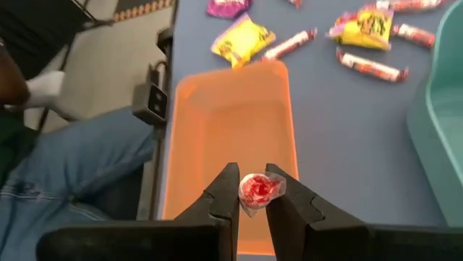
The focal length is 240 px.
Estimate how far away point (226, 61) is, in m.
0.346
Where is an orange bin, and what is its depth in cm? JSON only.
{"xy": [232, 119], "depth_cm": 30.8}
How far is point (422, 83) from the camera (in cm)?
18.4
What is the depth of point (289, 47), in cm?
31.5
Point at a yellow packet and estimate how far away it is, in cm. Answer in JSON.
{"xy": [247, 37], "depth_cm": 32.9}
